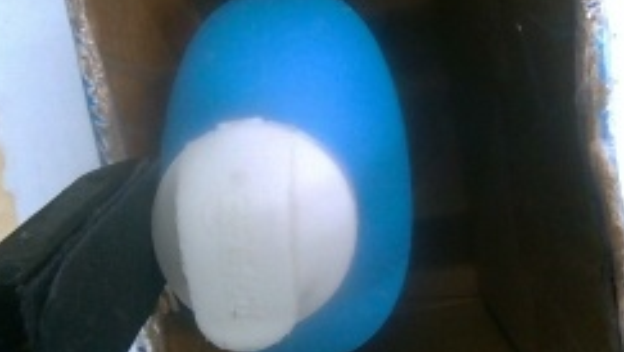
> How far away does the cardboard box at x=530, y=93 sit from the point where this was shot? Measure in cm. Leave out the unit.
14.1
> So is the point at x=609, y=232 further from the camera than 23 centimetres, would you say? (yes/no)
no
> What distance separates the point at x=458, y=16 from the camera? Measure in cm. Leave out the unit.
21.1
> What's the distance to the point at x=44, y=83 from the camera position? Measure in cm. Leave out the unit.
29.3
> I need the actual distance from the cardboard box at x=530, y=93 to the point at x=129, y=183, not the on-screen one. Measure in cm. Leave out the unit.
10.4
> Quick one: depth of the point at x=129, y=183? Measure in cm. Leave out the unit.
8.4
